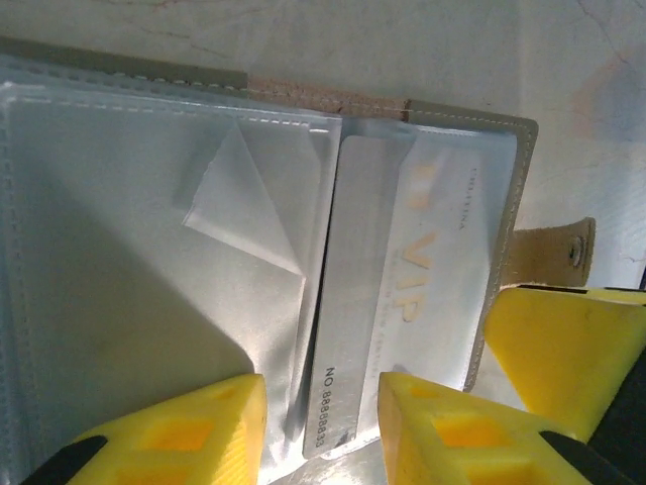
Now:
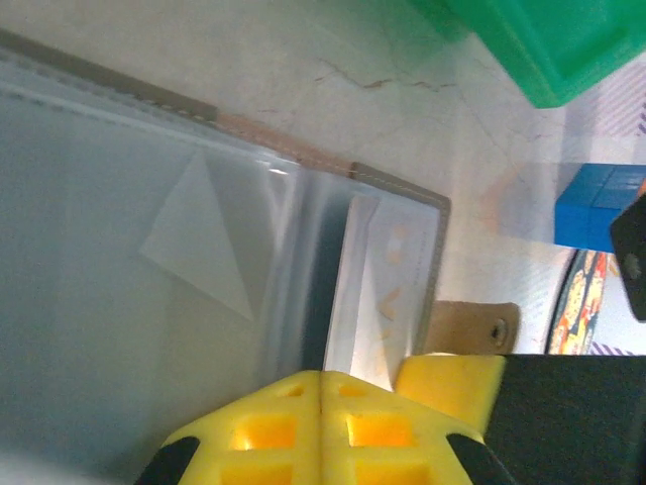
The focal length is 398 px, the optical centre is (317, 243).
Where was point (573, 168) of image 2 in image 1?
out of view
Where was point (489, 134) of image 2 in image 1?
[578, 0]
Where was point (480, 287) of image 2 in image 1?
[561, 196]
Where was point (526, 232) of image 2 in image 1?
[627, 129]
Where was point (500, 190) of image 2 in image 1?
[591, 75]
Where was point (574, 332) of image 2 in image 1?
out of view
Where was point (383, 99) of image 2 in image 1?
out of view
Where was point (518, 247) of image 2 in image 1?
[614, 148]
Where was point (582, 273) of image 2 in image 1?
out of view
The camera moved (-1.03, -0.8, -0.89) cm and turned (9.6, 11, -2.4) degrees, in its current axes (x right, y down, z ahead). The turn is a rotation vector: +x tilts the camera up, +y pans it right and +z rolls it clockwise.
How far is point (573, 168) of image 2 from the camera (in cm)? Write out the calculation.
In image 1: out of view, so can't triangulate
Estimated depth ≈ 26.9 cm
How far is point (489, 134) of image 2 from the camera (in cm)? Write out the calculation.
In image 1: (578, 0)
Lens distortion: small
With the camera's turn undone = (578, 0) rotated by (-9.6, -11, 2.4) degrees = (472, 109)
Parallax in y = 109 − 134 = -25 px
Pixels from centre = 109 − 243 = -134 px
Depth = (focal length × move down − pixels from centre × move ahead) ÷ parallax = (398 × (-0.8) − (-134) × (-0.89)) ÷ (-25) = (-318.4 − 119.26) ÷ (-25) = -437.66 ÷ (-25) = 17.5 cm
